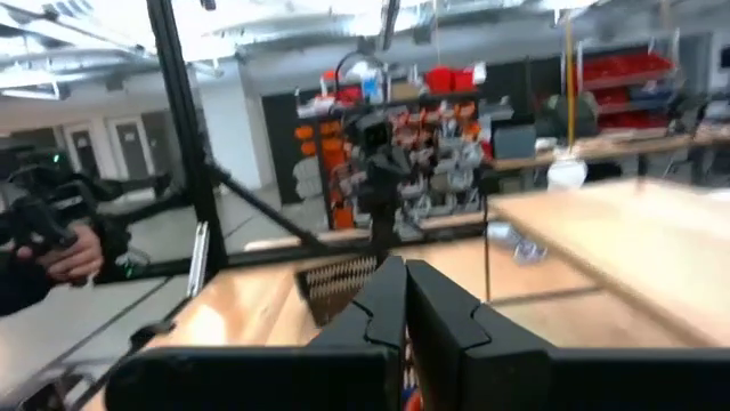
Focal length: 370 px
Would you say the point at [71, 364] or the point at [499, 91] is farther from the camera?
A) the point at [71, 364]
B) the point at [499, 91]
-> B
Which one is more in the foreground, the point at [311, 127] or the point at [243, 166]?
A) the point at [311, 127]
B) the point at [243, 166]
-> A
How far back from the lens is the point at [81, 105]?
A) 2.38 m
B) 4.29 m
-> B
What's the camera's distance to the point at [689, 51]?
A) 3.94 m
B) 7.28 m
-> A
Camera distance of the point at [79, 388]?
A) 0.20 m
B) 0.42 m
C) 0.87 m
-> B
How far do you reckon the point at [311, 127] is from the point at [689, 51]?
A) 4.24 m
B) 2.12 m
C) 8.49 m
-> A
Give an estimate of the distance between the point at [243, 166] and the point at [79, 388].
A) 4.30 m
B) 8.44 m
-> A
